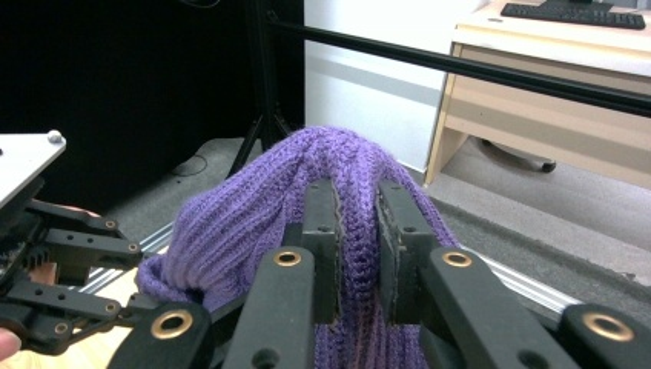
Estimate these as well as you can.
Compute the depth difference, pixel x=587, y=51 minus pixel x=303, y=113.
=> Around -0.59 m.
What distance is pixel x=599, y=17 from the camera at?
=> Around 1.12 m.
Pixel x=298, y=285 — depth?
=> Around 0.06 m.
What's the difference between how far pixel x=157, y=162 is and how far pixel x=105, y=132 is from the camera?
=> Around 0.27 m.
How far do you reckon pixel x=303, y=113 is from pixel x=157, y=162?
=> Around 0.75 m.
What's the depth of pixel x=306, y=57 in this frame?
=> Around 1.65 m.
